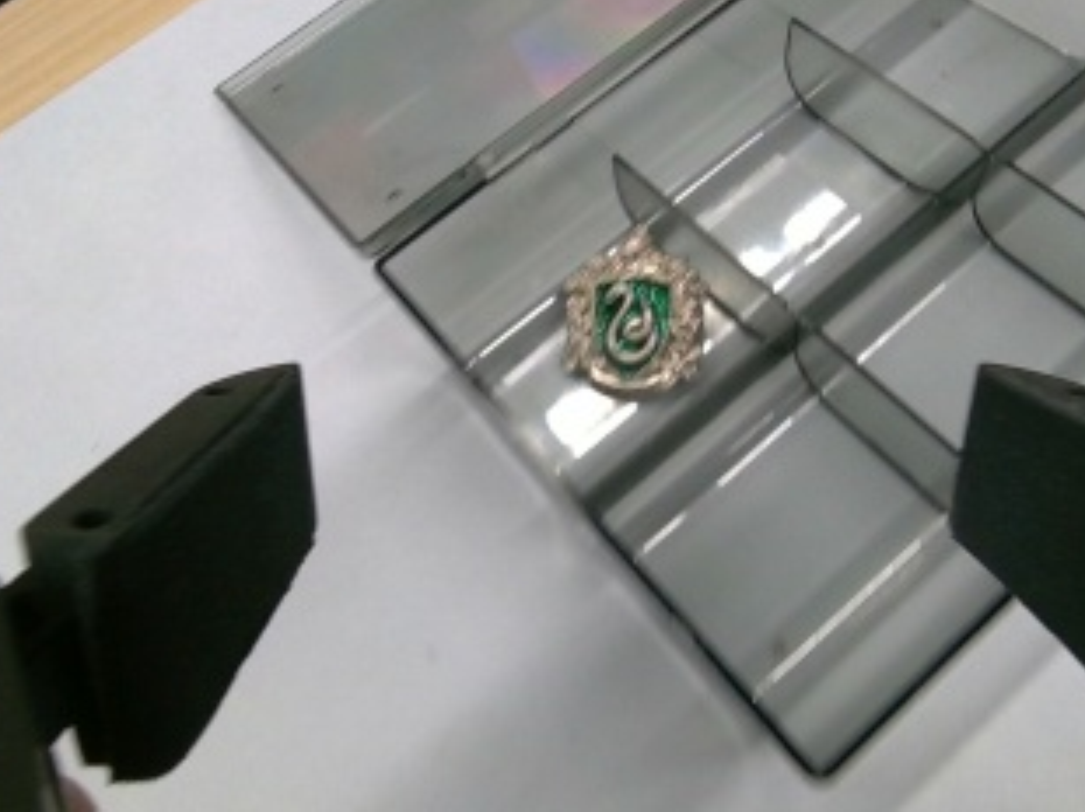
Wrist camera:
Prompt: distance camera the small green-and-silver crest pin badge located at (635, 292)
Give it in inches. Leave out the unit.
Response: 7.3

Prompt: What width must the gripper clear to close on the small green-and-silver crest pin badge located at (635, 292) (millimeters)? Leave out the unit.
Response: 33

